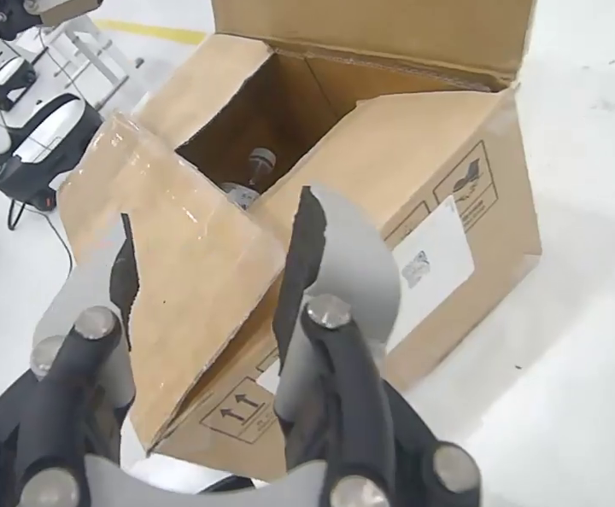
the surface at (177,381) depth	0.186 meters
the surface at (248,141) to the surface at (408,227) straight line	0.245 meters
the surface at (534,415) observed depth	0.278 meters
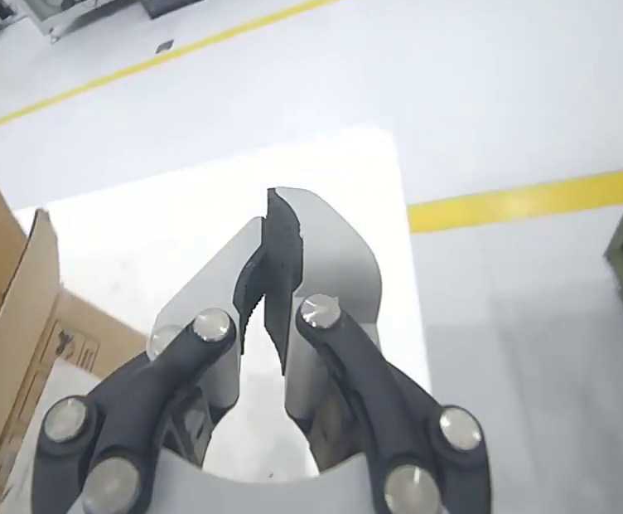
the surface at (299,123) depth	1.506 meters
the surface at (397,459) to the surface at (592,172) straight line	1.239 meters
the surface at (397,459) observed depth	0.066 meters
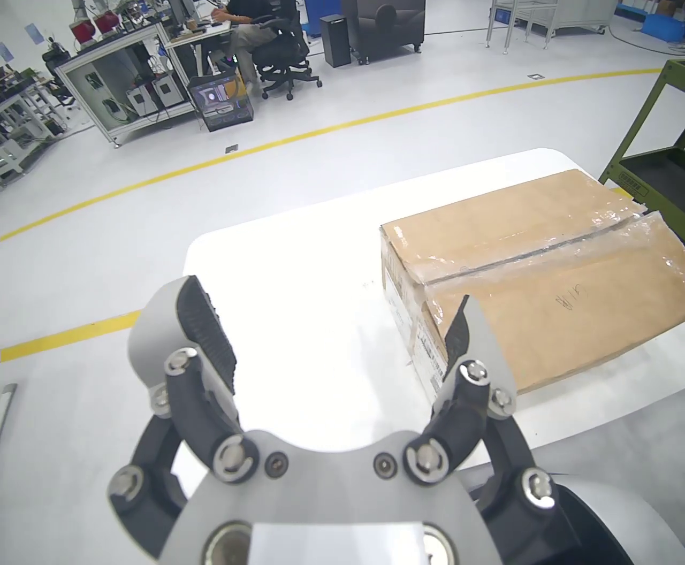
the surface at (309,190) depth	1.699 meters
the surface at (331,167) to the surface at (99,38) straight line	2.999 meters
the surface at (298,91) observed depth	2.729 meters
